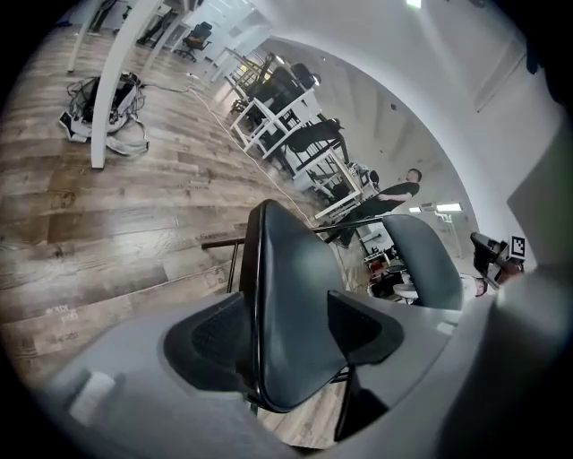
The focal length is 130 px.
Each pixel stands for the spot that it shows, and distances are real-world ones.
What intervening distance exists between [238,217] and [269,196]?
0.49 m

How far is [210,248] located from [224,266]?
0.10m

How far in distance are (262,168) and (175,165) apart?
0.93 meters

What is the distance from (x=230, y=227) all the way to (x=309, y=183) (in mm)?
1523

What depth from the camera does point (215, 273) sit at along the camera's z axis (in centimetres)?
50.7

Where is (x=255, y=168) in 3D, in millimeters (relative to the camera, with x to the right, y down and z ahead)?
(-287, -583, 1260)

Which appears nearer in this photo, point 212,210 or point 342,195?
point 212,210

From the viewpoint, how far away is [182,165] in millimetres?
599

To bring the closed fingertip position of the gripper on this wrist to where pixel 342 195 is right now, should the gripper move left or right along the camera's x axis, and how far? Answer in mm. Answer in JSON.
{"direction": "right", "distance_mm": 1404}

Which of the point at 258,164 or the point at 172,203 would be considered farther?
the point at 258,164

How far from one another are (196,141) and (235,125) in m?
0.70

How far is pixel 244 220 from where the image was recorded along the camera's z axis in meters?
0.81

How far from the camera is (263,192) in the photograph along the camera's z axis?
114.9 cm

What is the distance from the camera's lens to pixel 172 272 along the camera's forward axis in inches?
14.91

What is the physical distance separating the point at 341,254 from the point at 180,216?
2354 mm

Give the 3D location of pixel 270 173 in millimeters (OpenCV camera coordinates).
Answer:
(-158, -615, 1488)

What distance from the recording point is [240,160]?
1098 mm

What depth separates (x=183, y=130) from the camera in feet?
2.30

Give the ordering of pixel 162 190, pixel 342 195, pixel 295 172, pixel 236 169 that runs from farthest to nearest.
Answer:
pixel 342 195 → pixel 295 172 → pixel 236 169 → pixel 162 190

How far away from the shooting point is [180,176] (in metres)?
0.57

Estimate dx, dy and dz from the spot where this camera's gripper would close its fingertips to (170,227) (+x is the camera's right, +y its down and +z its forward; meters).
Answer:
(-0.459, -0.051, 0.330)

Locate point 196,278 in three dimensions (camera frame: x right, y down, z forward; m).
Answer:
(-0.332, 0.195, 0.438)

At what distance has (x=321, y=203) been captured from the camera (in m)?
2.92

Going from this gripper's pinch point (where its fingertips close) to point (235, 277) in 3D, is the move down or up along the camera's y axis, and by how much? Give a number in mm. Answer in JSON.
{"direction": "down", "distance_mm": 178}

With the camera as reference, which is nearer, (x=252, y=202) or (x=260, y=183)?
(x=252, y=202)

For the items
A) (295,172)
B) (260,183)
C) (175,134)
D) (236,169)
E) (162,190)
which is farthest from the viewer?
(295,172)

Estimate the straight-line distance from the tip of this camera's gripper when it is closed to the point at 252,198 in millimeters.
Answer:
933
